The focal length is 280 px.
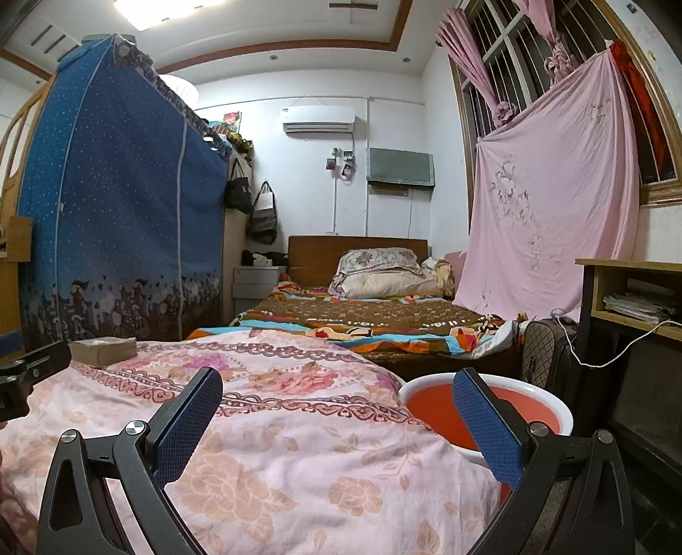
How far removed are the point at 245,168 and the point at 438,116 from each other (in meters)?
2.05

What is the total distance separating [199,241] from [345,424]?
1675 millimetres

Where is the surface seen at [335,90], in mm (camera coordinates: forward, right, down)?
(2767, -48, -2242)

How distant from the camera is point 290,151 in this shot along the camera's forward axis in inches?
109.90

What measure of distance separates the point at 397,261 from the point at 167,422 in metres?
2.33

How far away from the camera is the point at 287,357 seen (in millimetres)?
404

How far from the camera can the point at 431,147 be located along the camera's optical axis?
2740 millimetres

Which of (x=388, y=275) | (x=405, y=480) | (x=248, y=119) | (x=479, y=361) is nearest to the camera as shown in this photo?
(x=405, y=480)

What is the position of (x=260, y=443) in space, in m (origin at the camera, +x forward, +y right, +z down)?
(0.181, -0.063, 0.129)

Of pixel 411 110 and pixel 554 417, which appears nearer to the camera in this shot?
pixel 554 417

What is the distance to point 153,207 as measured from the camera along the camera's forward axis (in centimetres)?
105.6

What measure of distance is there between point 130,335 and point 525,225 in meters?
2.00

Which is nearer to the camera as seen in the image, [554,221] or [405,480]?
[405,480]

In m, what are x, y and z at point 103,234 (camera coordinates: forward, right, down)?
(0.737, -0.880, -0.172)

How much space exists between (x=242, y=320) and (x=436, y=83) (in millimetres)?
3002

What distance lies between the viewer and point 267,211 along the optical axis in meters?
2.74

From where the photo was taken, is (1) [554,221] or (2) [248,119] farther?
(2) [248,119]

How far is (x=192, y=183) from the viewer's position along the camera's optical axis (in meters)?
1.43

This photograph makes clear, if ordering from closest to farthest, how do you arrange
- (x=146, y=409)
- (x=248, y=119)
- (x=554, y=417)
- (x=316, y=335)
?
1. (x=146, y=409)
2. (x=554, y=417)
3. (x=316, y=335)
4. (x=248, y=119)

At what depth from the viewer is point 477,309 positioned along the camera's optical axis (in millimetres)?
1603

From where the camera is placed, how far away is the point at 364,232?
2.85 meters

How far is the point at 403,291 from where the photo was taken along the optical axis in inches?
86.75

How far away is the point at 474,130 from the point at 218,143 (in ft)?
6.58
